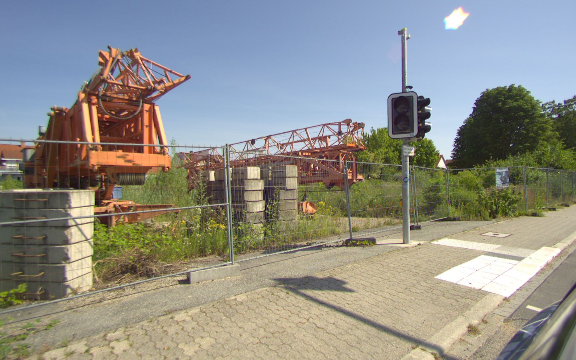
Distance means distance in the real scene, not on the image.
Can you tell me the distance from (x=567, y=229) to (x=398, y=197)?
8561mm

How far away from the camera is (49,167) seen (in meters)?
7.19

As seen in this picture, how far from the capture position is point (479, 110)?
45.9 m

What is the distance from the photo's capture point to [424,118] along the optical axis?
23.2 ft

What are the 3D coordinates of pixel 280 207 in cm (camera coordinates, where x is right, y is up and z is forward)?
(-22, -73, 856)

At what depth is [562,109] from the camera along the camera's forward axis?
45.1m

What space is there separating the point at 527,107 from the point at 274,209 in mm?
46005

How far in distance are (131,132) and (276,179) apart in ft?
13.9

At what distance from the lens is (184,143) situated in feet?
14.7

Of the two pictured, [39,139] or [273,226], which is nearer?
[39,139]

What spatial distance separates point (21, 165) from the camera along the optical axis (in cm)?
884

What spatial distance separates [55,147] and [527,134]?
49.7 metres

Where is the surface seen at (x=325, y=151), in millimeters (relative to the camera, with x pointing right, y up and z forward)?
(1461, 1069, 12010)

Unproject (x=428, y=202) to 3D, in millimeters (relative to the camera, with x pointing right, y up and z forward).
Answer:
(6345, -964, 13894)

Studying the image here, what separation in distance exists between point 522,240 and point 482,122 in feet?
144

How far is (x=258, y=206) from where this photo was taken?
26.9ft

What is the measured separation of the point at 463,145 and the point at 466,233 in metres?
57.5

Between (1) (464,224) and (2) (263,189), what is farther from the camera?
(1) (464,224)

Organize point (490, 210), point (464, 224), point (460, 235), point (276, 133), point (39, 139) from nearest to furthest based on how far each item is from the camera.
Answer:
point (39, 139), point (460, 235), point (464, 224), point (490, 210), point (276, 133)

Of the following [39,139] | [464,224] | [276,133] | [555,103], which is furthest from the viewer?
[555,103]

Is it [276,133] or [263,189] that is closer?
[263,189]

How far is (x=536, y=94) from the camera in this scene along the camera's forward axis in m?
42.5

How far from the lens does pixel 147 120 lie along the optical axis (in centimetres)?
520
